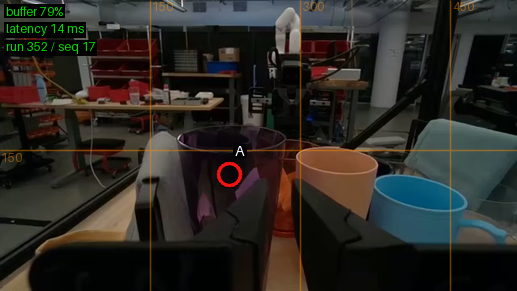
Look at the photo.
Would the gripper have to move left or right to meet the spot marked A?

Left, judging by the image.

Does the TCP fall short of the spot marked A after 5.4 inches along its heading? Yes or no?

no

